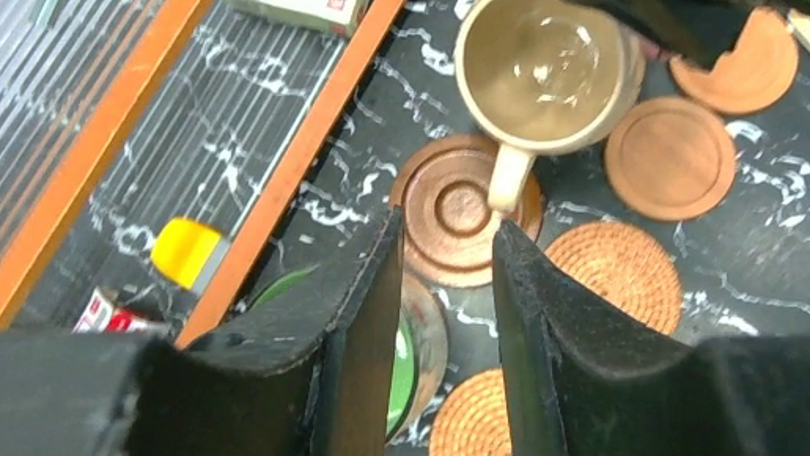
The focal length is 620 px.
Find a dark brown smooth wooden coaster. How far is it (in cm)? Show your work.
Position in the image: (669, 153)
Edges: (627, 204), (716, 115)
Apparent size = √((716 - 627)² + (204 - 115)²) = 126 px
Real size ≈ 9.0 cm
Distance = focal length × real size / apparent size = 620 × 9.0 / 126 = 44.3 cm
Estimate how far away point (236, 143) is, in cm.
48.0
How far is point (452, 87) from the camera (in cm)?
47.0
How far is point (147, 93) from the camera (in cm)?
32.8
